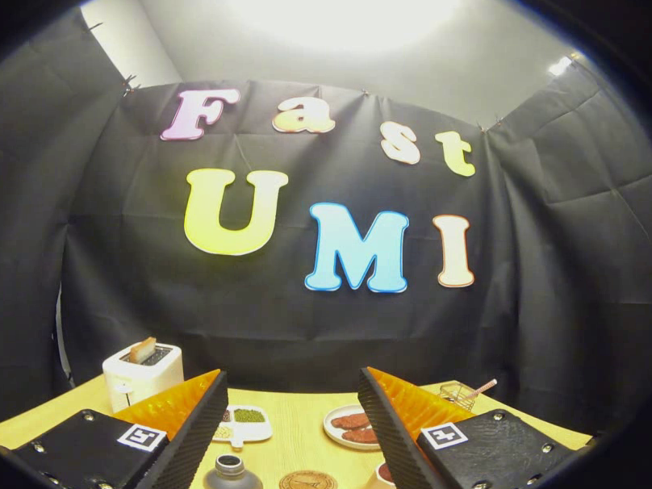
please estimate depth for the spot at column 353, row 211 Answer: ~84.3cm.
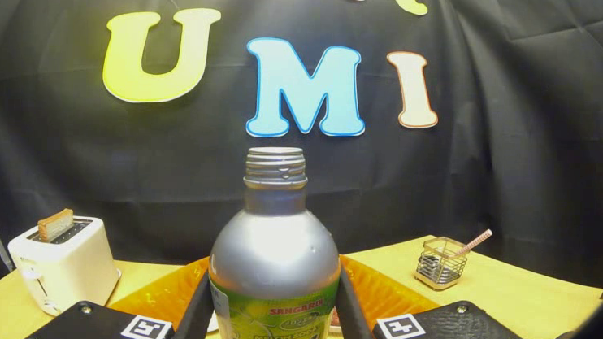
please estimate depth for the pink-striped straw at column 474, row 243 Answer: ~42.4cm.
